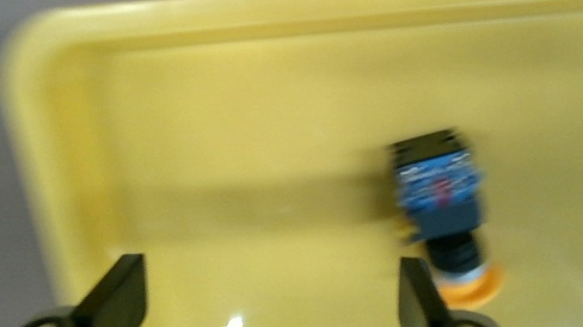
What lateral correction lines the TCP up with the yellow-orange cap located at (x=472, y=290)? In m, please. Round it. 0.09 m right
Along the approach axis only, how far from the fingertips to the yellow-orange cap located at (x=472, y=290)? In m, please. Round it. 0.05 m
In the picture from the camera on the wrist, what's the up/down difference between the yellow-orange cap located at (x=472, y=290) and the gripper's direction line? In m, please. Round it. 0.03 m down
